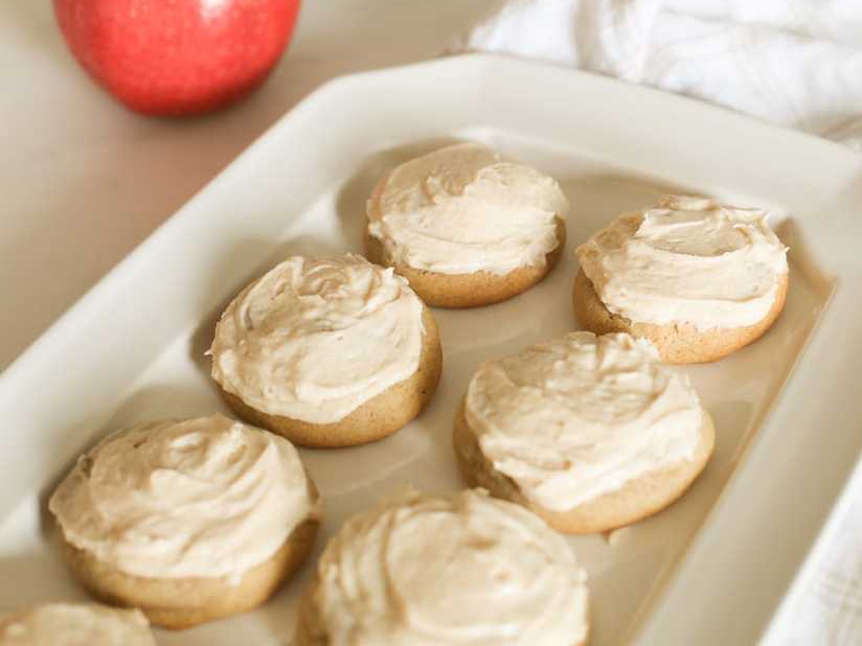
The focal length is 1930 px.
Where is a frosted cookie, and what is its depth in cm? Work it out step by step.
Location: (187, 517)
Edges: (57, 530), (315, 507)
Span in pixels = sqrt((315 - 57)**2 + (530 - 507)**2) = 259 px
Real span ~ 6.2 cm
Depth = focal length * real span / span in pixels = 1930 * 6.2 / 259 = 46.2 cm
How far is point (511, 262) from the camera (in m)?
0.542
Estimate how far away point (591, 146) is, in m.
0.596
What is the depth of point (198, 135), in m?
0.619
